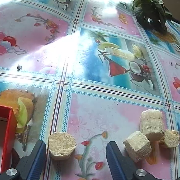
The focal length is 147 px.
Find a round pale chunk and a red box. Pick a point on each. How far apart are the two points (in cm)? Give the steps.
Round pale chunk: pixel (62, 145), depth ≈ 12.0 cm
Red box: pixel (6, 135), depth ≈ 9.6 cm
Difference across the image ≈ 4.0 cm
Depth difference = 12.0 - 9.6 = 2.4 cm
Straight-line distance = √(difference across the image² + depth difference²) = √(4.0² + 2.4²) = 4.7 cm
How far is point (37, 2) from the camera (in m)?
0.202
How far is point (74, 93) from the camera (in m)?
0.163
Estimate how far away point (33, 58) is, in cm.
18.0
